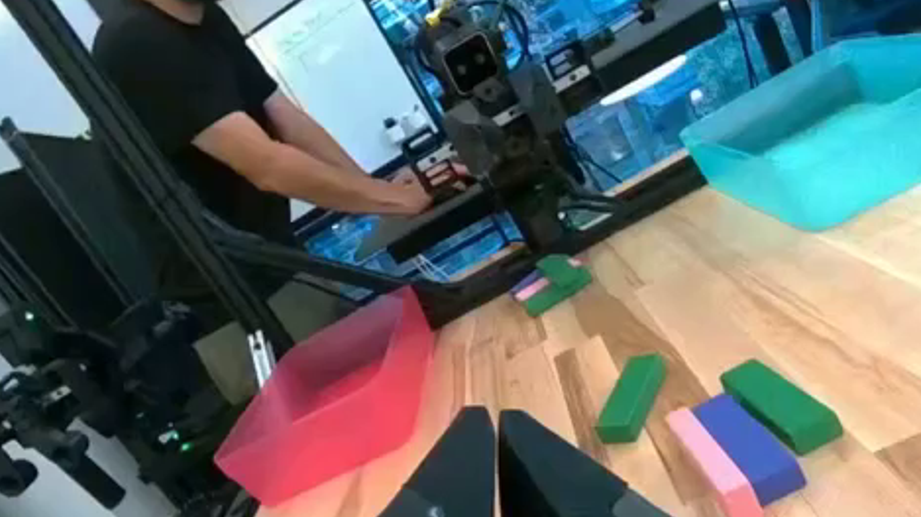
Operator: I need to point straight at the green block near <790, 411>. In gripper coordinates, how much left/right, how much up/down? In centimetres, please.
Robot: 16.4 centimetres right, then 9.9 centimetres down
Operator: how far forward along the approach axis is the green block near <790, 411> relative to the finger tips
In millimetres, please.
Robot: around 192 millimetres
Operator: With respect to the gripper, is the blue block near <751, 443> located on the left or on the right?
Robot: right
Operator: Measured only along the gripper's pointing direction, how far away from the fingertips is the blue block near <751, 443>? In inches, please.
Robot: around 7.2 inches
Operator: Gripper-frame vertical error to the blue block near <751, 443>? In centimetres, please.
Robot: 11.2 centimetres down
